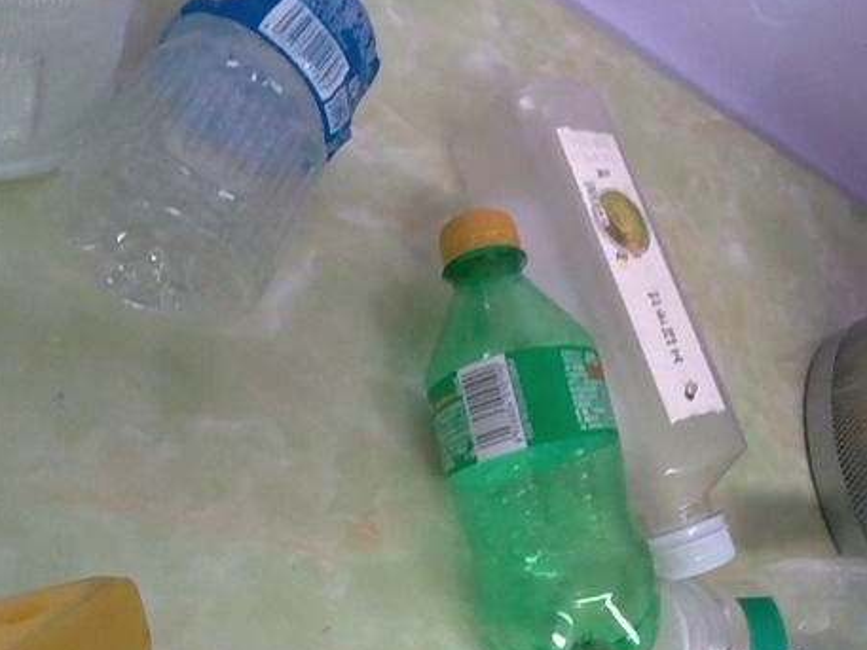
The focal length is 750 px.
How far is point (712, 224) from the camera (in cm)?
43.8
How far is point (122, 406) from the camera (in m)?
0.219
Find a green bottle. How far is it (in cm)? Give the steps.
Position in the image: (524, 415)
Edge pixels: (443, 462), (613, 423)
Size in the image = √((613 - 443)² + (462 - 423)²) = 174 px
Real size ≈ 5.7 cm
Distance = focal length × real size / size in the image = 750 × 5.7 / 174 = 24.6 cm
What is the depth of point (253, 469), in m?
0.233
